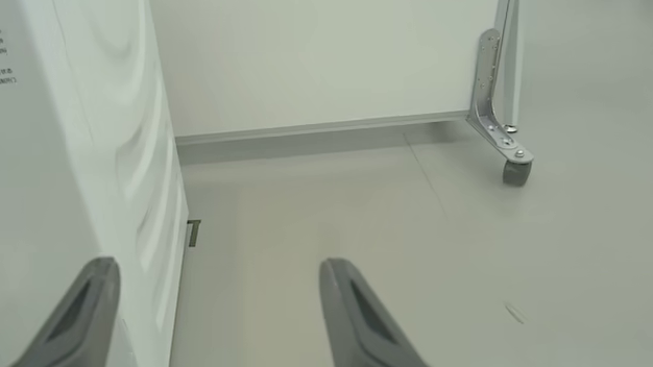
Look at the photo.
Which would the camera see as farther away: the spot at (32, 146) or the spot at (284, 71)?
spot at (284, 71)
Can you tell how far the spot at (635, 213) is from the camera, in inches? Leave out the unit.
32.1
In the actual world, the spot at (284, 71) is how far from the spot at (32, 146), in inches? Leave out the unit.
24.4
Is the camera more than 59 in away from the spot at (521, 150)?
No
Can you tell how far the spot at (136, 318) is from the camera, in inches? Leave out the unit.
16.3
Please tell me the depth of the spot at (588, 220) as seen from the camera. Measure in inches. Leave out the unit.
31.6
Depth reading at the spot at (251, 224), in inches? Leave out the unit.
31.9
